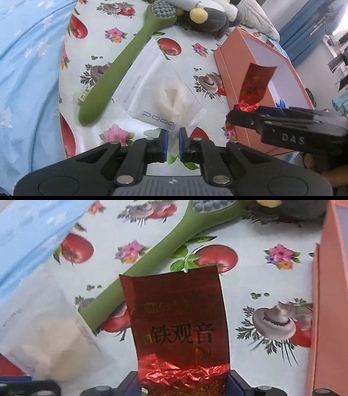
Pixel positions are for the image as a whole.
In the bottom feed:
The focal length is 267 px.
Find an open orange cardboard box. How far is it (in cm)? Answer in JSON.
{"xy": [329, 292], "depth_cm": 24.9}
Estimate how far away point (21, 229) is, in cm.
57.2
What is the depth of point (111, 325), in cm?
35.7
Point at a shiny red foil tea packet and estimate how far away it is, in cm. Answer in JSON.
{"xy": [180, 339], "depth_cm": 12.7}
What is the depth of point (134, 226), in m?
0.494
